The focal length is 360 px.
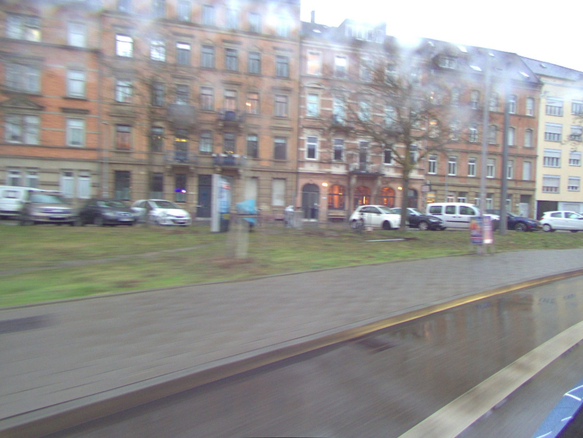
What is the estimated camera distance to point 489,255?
11.4 metres

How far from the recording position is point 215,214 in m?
15.0

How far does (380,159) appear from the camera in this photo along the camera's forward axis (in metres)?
34.3

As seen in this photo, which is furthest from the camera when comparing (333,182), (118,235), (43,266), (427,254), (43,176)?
(333,182)

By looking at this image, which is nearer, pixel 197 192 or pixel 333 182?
pixel 197 192

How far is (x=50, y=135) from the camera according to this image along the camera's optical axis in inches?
1065

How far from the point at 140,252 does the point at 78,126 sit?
2314 centimetres

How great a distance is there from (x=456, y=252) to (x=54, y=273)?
10.9m

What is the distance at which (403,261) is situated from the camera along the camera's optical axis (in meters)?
9.73

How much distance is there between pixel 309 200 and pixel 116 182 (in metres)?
16.7

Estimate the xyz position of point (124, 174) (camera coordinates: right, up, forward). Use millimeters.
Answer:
(-14799, 3769, 31713)

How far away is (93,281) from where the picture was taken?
20.4ft

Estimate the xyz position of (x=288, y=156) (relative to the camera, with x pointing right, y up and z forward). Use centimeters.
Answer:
(-26, 534, 3192)

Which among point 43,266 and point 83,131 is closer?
point 43,266

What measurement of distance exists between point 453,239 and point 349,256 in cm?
827

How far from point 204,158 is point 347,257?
74.0 feet

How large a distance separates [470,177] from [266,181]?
21.0 meters

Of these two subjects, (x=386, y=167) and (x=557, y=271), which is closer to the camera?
(x=557, y=271)

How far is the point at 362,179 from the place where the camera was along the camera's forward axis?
33830mm

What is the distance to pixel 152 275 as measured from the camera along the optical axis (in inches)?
270

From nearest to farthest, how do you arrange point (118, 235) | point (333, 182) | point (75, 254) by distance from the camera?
point (75, 254)
point (118, 235)
point (333, 182)

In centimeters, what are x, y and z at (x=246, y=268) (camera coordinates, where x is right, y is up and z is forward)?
(-96, -104, 782)

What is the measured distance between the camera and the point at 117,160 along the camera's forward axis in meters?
28.2
